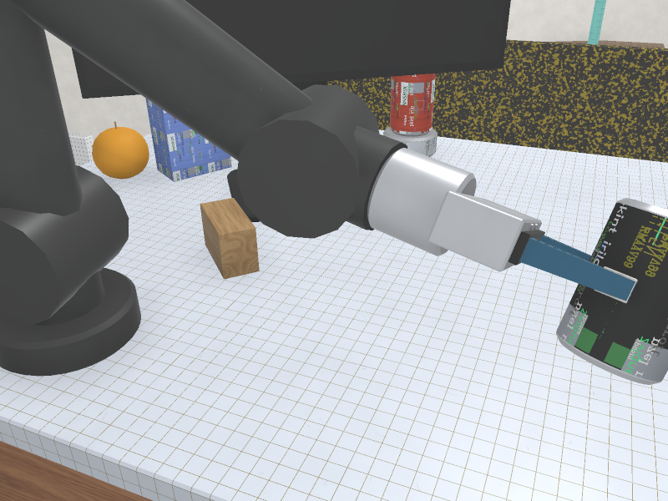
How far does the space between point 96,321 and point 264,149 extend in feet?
0.686

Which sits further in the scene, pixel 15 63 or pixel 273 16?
pixel 273 16

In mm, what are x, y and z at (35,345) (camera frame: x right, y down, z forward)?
(-241, 76, 486)

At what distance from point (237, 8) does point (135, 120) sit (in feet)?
8.496

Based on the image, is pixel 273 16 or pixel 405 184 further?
pixel 273 16

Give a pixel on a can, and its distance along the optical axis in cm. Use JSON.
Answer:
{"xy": [412, 104], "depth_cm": 90.0}

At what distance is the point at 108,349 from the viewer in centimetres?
51.7

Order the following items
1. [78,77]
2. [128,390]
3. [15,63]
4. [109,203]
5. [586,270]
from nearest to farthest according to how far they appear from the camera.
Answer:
[586,270] → [15,63] → [128,390] → [109,203] → [78,77]

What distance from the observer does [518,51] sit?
0.989 metres

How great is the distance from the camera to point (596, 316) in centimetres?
39.9

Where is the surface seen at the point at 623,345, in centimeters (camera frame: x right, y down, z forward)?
(18.6, 6.1, 38.8)

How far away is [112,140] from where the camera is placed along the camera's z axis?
0.841 meters

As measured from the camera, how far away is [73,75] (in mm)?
2975

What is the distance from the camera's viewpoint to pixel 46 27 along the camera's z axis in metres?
0.417

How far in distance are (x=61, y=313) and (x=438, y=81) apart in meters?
0.777

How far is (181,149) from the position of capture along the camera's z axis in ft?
2.821

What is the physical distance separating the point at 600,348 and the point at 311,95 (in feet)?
0.962

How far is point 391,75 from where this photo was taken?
78.9cm
